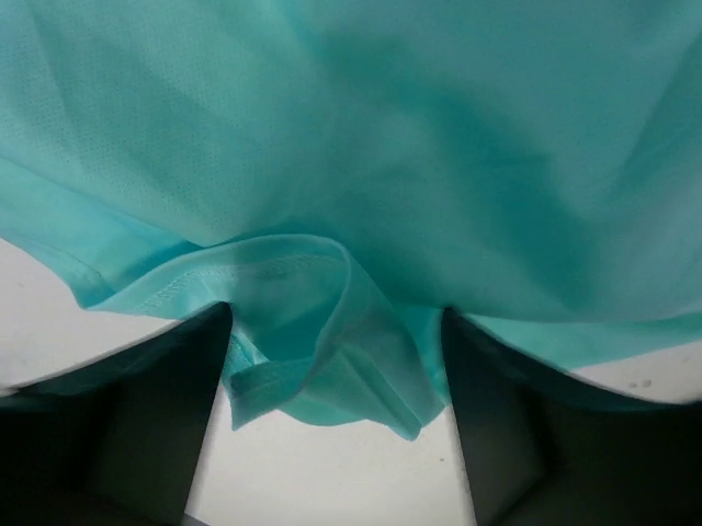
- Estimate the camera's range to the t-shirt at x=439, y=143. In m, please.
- approx. 0.131 m
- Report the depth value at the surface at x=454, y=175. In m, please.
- approx. 0.135 m
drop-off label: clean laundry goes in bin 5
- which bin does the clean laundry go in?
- it goes in bin 5.
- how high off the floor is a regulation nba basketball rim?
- 10 feet, about 3.05 m
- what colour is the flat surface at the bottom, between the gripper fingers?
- it's white or off-white.
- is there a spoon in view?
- no, there isn't
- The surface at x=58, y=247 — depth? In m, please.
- approx. 0.204 m
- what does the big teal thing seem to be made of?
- soft, thin fabric
